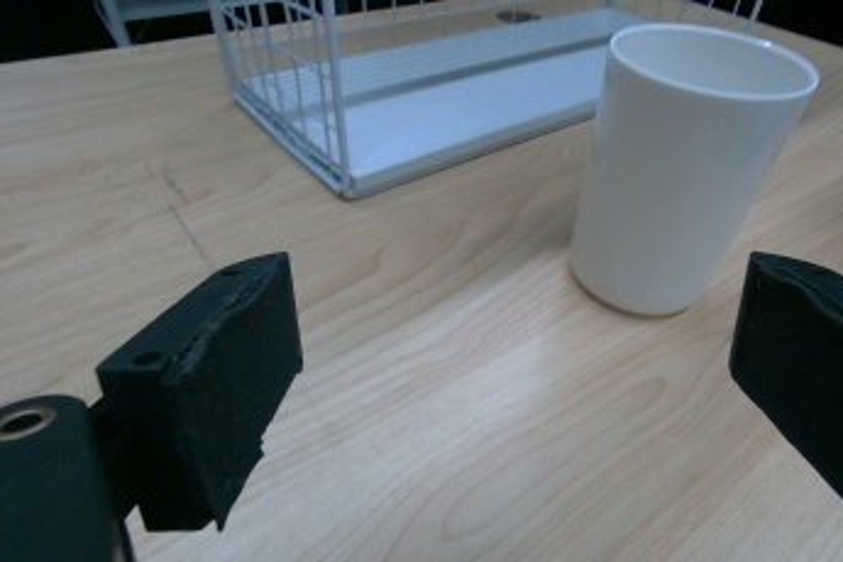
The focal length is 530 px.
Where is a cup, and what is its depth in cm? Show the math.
Pixel: (656, 213)
Opposite edges: (594, 153), (761, 188)
Size in pixels = sqrt((761 - 594)^2 + (188 - 153)^2) = 171 px
Actual size: about 6.2 cm
Distance from the camera = focal length * actual size / size in pixels = 530 * 6.2 / 171 = 19.2 cm
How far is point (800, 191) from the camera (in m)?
0.334
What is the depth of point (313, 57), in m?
0.434
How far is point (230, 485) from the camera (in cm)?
7.3
